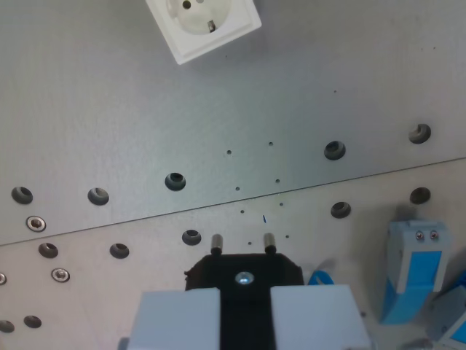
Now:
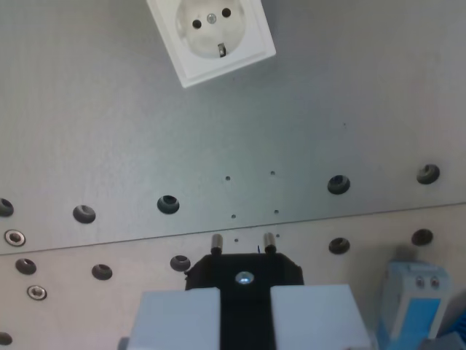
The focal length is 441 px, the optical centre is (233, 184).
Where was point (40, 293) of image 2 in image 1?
[63, 275]
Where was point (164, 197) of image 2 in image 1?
[171, 174]
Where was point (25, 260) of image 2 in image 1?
[47, 245]
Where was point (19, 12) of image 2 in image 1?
[23, 9]
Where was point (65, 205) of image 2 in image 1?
[80, 189]
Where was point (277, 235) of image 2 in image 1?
[281, 204]
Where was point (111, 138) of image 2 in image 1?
[117, 121]
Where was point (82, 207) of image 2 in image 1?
[96, 190]
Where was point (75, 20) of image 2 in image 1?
[75, 12]
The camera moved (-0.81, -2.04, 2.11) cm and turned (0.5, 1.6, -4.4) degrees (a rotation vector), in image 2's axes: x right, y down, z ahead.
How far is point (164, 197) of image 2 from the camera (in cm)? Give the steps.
In image 1: (171, 174)
Lens distortion: small
With the camera's turn undone = (171, 174) rotated by (-0.5, -1.6, 4.4) degrees = (159, 173)
Shift in y = 173 - 197 = -24 px
Pixels from centre = 173 - 184 = -11 px
Depth = (focal length * move down - pixels from centre * move ahead) / shift = (441 * (-2.04) - (-11) * 2.11) / (-24) = (-899.64 - (-23.21)) / (-24) = -876.43 / (-24) = 36.5 cm
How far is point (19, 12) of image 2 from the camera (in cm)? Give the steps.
In image 1: (23, 9)
Lens distortion: small
With the camera's turn undone = (23, 9) rotated by (-0.5, -1.6, 4.4) degrees = (23, -5)
Shift in y = -5 - 12 = -17 px
Pixels from centre = -5 - 184 = -189 px
Depth = (focal length * move down - pixels from centre * move ahead) / shift = (441 * (-2.04) - (-189) * 2.11) / (-17) = (-899.64 - (-398.79)) / (-17) = -500.85 / (-17) = 29.5 cm
